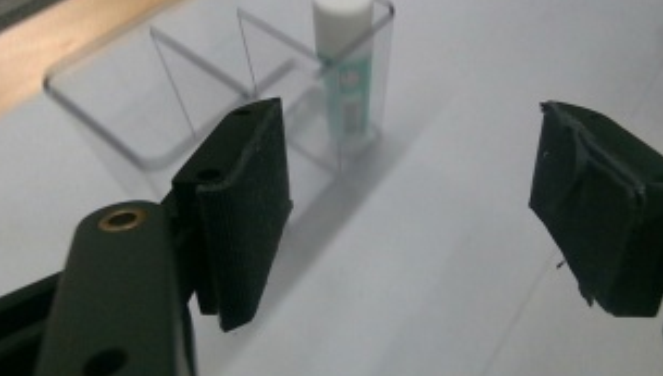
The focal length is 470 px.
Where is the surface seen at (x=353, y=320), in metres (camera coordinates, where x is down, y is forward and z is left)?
(0.061, 0.217, -0.010)

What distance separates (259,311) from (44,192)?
0.446ft

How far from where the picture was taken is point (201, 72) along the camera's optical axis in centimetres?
18.3

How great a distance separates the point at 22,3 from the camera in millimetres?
1367

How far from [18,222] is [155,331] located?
0.779 ft

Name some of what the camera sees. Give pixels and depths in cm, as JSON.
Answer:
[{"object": "tube", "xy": [344, 55], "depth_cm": 19.0}]

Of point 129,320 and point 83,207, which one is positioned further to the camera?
point 83,207

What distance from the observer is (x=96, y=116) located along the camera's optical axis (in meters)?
0.184

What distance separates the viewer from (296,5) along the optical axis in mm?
240

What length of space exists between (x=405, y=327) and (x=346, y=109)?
104 mm

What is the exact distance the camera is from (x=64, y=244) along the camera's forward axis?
9.68 inches

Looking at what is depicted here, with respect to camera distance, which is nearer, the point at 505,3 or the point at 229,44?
the point at 229,44

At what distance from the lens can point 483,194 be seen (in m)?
0.251

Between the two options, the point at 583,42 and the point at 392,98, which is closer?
the point at 392,98

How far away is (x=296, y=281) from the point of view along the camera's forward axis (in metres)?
0.229

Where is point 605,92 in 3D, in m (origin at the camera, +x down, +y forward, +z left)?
(-0.063, 0.290, -0.179)

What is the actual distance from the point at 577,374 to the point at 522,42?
0.222m

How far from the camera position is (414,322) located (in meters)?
0.215
